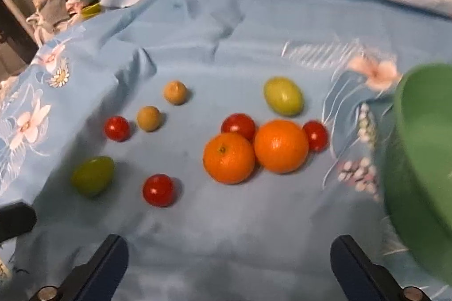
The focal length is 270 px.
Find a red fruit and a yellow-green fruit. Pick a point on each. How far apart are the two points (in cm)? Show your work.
Red fruit: at (158, 188), depth ≈ 21.7 cm
Yellow-green fruit: at (283, 97), depth ≈ 25.7 cm
Gap in the image plane ≈ 14.0 cm
Depth gap = 25.7 - 21.7 = 4.0 cm
Total distance = √(gap in the image plane² + depth gap²) = √(14.0² + 4.0²) = 14.6 cm
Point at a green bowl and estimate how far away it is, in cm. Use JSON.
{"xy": [448, 178], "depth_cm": 20.0}
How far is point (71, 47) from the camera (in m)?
0.41
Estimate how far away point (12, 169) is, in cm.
27.6
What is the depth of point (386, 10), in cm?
41.1
